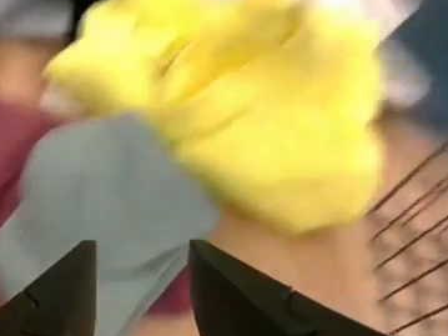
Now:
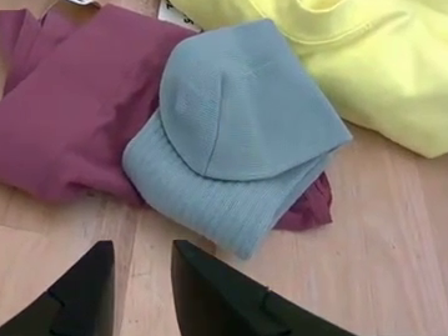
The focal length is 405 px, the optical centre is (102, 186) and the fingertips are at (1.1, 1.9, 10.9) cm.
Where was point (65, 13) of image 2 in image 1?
out of view
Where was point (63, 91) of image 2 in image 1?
out of view
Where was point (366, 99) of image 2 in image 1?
[234, 182]
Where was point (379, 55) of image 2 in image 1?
[244, 142]
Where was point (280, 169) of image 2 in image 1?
[145, 258]
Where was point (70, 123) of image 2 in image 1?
out of view
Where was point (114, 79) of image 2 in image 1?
out of view
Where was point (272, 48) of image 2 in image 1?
[138, 138]
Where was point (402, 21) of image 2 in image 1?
[267, 110]
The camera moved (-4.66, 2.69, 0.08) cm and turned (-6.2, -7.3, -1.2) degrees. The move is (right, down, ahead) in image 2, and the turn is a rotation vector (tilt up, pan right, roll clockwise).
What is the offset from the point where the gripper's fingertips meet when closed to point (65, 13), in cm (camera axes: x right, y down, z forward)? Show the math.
In image 1: out of view, so can't triangulate
Estimated depth ≈ 27.1 cm
Right of the camera = (x − centre x) × depth / focal length = (65 − 102) × 27.1 / 405 = -2.5 cm
Down from the camera = (y − centre y) × depth / focal length = (13 − 186) × 27.1 / 405 = -11.6 cm
From the fingertips = (right, down, depth) − fingertips = (-2.5, -11.6, 27.1) − (1.1, 1.9, 10.9) = (-3.6, -13.5, 16.2) cm
If I closed now, would that point be between the fingertips? no
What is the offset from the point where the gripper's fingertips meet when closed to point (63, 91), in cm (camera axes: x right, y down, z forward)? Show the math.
In image 1: out of view, so can't triangulate
Estimated depth ≈ 22.8 cm
Right of the camera = (x − centre x) × depth / focal length = (63 − 102) × 22.8 / 405 = -2.2 cm
Down from the camera = (y − centre y) × depth / focal length = (91 − 186) × 22.8 / 405 = -5.3 cm
From the fingertips = (right, down, depth) − fingertips = (-2.2, -5.3, 22.8) − (1.1, 1.9, 10.9) = (-3.3, -7.2, 11.9) cm
If I closed now, would that point be between the fingertips? no
